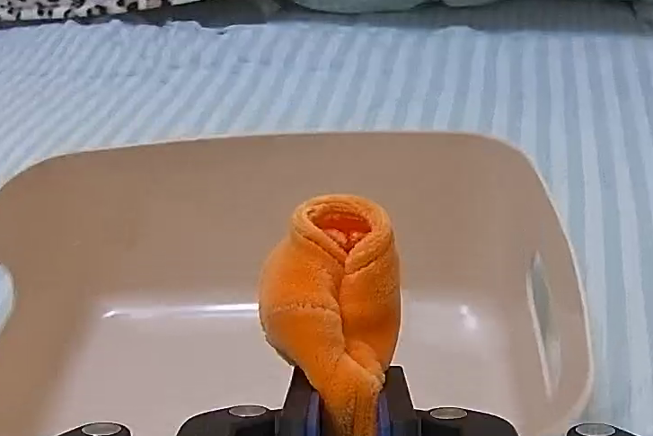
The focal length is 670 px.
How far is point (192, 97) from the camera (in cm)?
60.1
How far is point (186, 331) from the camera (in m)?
0.394
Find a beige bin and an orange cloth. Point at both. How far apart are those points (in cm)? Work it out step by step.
Beige bin: pixel (130, 253), depth ≈ 39.6 cm
Orange cloth: pixel (330, 298), depth ≈ 12.8 cm
Difference in the image plane ≈ 13.1 cm
Depth difference = 39.6 - 12.8 = 26.8 cm
Distance = √(difference in the image plane² + depth difference²) = √(13.1² + 26.8²) = 29.8 cm
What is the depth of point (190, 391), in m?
0.359
